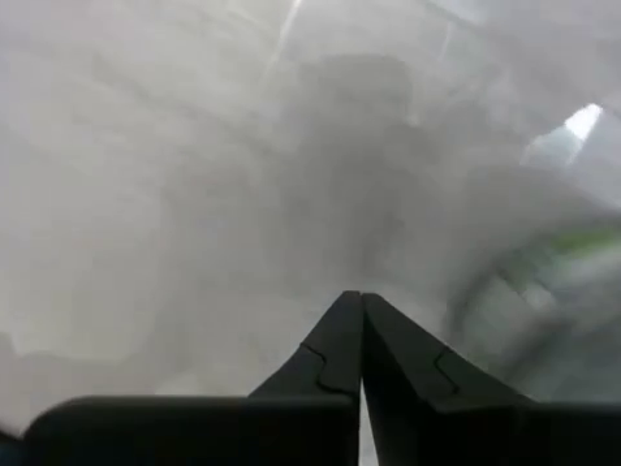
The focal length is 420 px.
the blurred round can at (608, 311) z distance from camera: 112 millimeters
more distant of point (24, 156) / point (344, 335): Point (24, 156)
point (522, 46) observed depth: 97 millimeters
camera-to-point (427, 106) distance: 103 millimeters
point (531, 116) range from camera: 101 millimeters
